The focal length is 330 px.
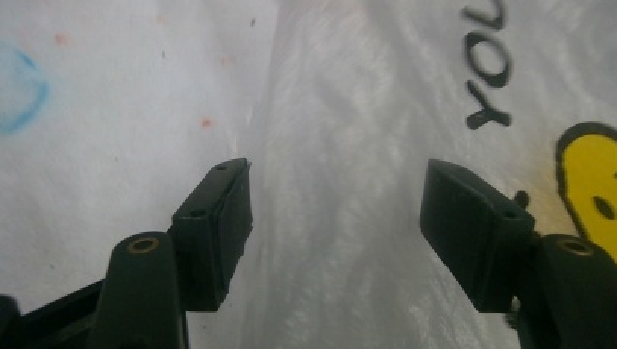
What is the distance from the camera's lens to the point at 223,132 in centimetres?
13.9

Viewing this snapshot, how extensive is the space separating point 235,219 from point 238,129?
0.064 meters

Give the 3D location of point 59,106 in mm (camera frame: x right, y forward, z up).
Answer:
(-97, 128, 26)

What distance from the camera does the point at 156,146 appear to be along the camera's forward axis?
5.15 inches

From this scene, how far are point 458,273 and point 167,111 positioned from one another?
0.402 ft

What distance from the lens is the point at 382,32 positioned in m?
0.184

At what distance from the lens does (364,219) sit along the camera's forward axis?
0.138 m

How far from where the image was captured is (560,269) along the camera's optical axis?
0.061 metres

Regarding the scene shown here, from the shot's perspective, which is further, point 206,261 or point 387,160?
point 387,160

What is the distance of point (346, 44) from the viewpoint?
175 mm

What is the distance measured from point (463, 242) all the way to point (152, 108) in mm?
125

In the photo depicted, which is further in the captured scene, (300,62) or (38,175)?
(300,62)

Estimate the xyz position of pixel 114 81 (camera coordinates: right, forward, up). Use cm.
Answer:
(-8.1, 13.8, 3.9)

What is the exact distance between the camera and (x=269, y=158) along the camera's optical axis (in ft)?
0.457

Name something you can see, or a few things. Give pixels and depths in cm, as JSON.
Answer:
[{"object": "bag", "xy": [346, 181], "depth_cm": 14.3}]

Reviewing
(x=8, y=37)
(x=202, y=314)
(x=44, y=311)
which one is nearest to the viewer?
(x=44, y=311)

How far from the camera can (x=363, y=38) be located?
17.9 centimetres

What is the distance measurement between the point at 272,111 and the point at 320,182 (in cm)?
3.9
